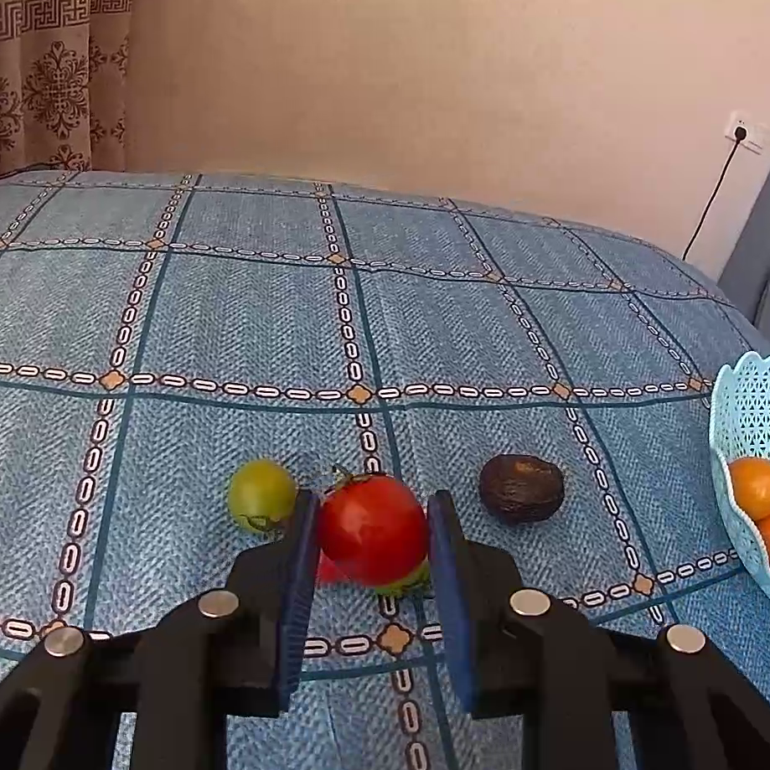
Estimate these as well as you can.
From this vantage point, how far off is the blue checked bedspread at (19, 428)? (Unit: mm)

201 mm.

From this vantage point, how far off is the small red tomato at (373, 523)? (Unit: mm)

114 mm.

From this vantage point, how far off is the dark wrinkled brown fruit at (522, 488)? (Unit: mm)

216 mm.

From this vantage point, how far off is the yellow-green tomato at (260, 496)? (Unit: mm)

191 mm.

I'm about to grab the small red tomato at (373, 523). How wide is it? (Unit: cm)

2.5 cm.

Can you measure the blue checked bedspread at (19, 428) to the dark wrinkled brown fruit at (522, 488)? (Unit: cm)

23.2 cm.

